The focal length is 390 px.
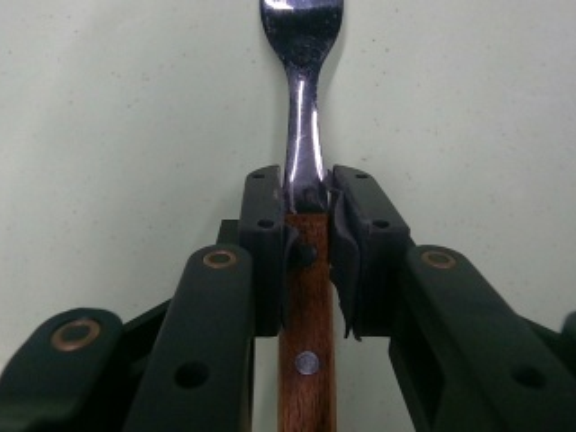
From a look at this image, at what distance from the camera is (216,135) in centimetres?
11.5

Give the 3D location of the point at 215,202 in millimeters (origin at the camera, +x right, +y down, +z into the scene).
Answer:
(-21, -4, 115)

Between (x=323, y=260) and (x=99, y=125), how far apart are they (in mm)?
76

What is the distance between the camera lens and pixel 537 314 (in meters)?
0.118

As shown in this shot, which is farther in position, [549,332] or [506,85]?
[506,85]

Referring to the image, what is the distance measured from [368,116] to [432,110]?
19 millimetres

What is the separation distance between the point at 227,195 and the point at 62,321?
2.39 inches

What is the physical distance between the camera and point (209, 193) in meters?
0.114

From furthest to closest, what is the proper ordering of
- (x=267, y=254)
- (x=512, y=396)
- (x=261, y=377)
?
1. (x=261, y=377)
2. (x=267, y=254)
3. (x=512, y=396)

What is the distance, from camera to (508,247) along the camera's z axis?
11.8cm

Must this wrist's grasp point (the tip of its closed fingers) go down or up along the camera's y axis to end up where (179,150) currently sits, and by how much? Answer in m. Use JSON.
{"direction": "up", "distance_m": 0.021}

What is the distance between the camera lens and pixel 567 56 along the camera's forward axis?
118 millimetres

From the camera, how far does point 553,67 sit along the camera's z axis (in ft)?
0.388

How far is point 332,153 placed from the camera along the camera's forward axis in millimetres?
115

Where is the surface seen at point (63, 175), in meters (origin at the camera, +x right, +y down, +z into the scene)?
(-0.066, -0.012, 0.113)

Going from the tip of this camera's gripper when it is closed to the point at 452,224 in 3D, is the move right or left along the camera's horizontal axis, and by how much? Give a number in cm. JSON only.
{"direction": "right", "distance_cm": 4.2}

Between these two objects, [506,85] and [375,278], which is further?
[506,85]

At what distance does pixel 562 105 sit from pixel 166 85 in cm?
11.9

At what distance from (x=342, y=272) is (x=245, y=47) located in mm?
73

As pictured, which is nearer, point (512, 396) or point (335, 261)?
point (512, 396)

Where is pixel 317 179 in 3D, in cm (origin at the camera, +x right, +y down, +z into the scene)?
(0.7, -0.9, 9.9)

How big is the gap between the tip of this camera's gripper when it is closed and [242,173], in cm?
2.6

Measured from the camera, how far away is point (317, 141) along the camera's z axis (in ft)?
0.326

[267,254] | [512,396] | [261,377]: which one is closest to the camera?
[512,396]

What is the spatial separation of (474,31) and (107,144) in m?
0.114

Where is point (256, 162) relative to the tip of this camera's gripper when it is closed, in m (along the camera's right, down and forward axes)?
(-0.017, -0.018, 0.003)

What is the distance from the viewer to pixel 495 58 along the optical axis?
11.8cm
